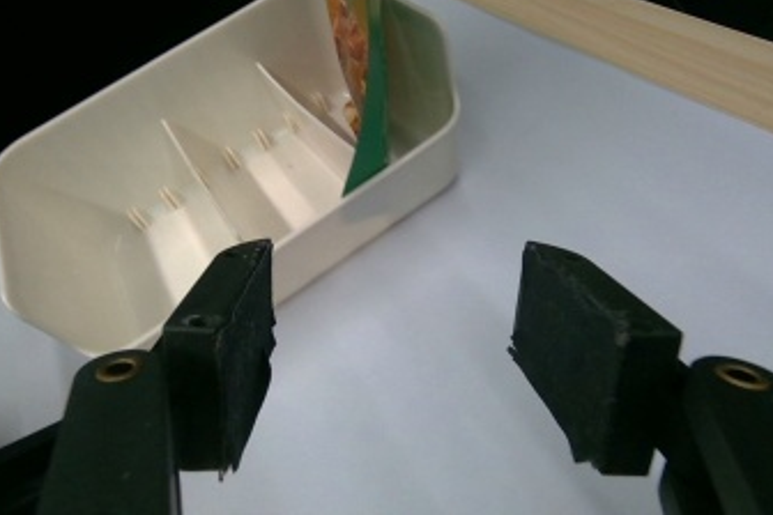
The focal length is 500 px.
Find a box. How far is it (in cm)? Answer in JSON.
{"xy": [116, 217], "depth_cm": 33.4}
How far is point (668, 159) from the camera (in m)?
0.263
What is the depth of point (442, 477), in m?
0.205
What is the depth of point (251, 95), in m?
0.334
